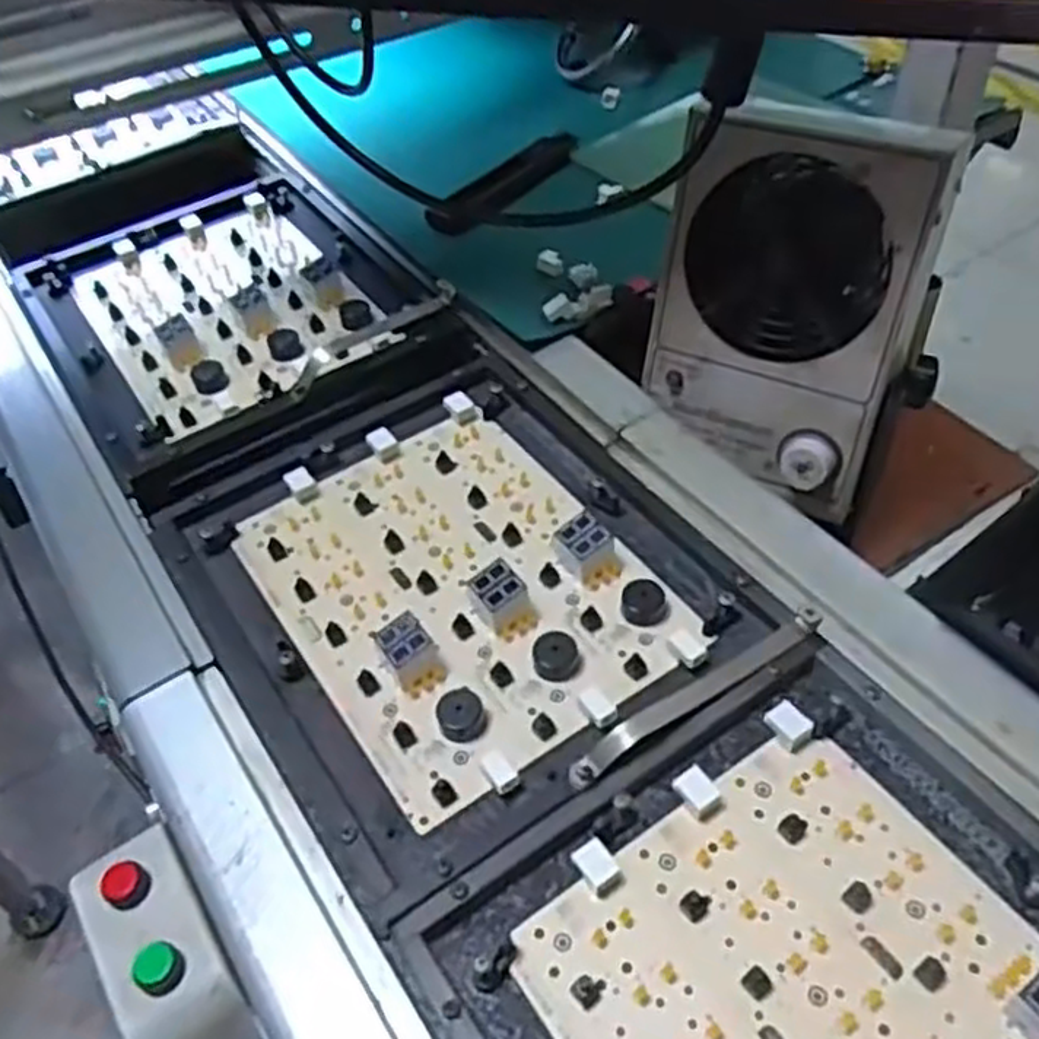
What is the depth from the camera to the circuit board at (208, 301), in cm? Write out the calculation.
Edges: (131, 391), (336, 261)
True size across the view ≈ 17.0 cm
Apparent size = √((336 - 131)² + (391 - 261)²) = 243 px
Focal length ≈ 950 px
Distance from the camera = focal length × true size / apparent size = 950 × 17.0 / 243 = 66.5 cm
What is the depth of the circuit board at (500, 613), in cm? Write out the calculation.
Edges: (293, 470), (510, 794)
True size across the view ≈ 19.9 cm
Apparent size = √((510 - 293)² + (794 - 470)²) = 390 px
Distance from the camera = focal length × true size / apparent size = 950 × 19.9 / 390 = 48.5 cm
